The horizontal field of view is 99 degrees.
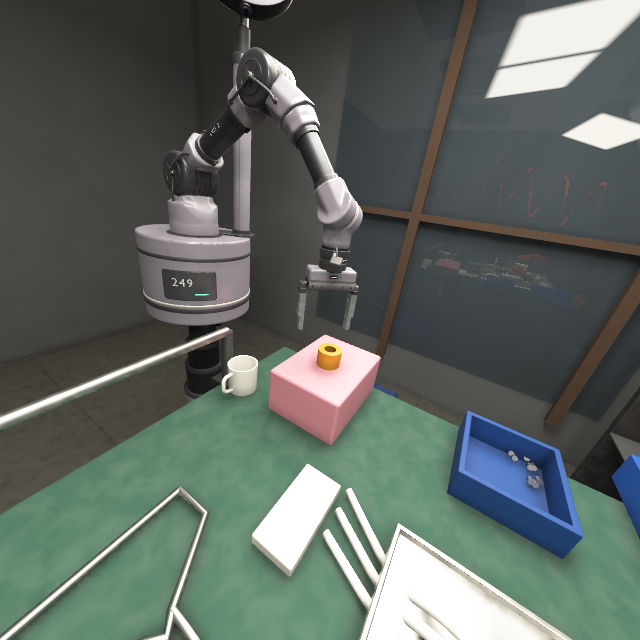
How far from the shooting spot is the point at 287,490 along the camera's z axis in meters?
0.561

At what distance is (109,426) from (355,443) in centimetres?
151.1

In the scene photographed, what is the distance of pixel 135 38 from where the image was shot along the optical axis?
6.210 feet

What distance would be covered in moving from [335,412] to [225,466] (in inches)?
11.04

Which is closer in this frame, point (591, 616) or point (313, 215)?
point (591, 616)

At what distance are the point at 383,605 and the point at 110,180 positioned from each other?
2763 millimetres

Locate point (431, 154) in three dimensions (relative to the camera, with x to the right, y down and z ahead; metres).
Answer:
(0.636, -0.944, 1.537)

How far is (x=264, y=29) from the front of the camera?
1.885 metres

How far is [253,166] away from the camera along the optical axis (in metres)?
2.268

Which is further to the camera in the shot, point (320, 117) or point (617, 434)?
point (320, 117)

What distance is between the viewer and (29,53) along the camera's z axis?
153.5 centimetres

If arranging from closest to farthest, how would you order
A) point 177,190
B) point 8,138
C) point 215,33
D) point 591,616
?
point 591,616 < point 177,190 < point 8,138 < point 215,33

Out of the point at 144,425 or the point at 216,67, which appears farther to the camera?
the point at 216,67

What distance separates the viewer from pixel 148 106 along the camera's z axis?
6.824ft

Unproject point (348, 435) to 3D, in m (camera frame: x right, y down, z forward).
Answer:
(0.079, 0.320, 0.746)

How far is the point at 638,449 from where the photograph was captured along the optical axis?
3.972 feet

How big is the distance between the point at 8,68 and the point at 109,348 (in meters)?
1.748

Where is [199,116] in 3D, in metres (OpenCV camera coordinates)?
(-1.080, -1.824, 2.415)

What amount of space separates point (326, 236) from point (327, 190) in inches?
3.50

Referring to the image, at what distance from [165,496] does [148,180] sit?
2.534 m

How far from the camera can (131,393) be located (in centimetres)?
174.5

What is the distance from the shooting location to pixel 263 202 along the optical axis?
232.3 cm

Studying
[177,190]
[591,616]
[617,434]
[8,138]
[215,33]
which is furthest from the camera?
[215,33]
